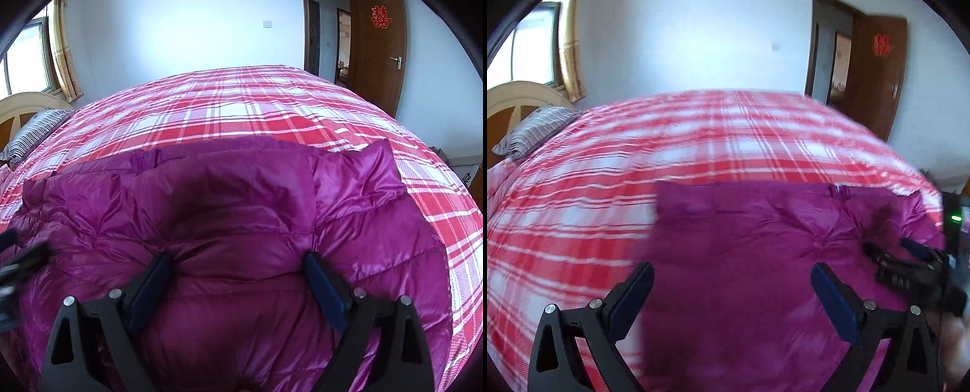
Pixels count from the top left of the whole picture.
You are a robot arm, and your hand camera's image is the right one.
**Distance from camera: which is greater, the spot at pixel column 760, row 273 or the red plaid bed cover at column 638, row 169?**
the red plaid bed cover at column 638, row 169

**From the camera, how far is the spot at pixel column 718, row 147? Use mm.**
approx. 390 millimetres

**Work out how far the spot at pixel column 736, row 335 is from the camera's viewpoint. Use mm.**
approx. 122 millimetres

**Compute the depth of the spot at pixel column 785, row 109 in camera coordinates. Use mm.**
approx. 699 millimetres

**Determine whether the spot at pixel column 589, row 192 or the spot at pixel column 829, row 347 is closer to the camera.**
the spot at pixel column 829, row 347

